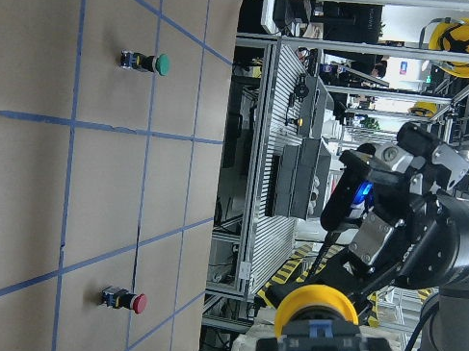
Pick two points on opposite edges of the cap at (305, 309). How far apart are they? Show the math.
Real size ≈ 3.4 cm
Edge pixels: (275, 314), (350, 302)
Size in the image = √((350 - 275)² + (314 - 302)²) = 76 px
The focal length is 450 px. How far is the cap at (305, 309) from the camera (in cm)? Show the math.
Depth = focal length × real size / size in the image = 450 × 3.4 / 76 = 20.1 cm
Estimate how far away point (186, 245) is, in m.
1.220
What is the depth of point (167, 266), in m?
1.122
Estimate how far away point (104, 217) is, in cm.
81.9
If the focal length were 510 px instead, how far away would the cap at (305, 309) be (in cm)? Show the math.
Depth = focal length × real size / size in the image = 510 × 3.4 / 76 = 22.8 cm
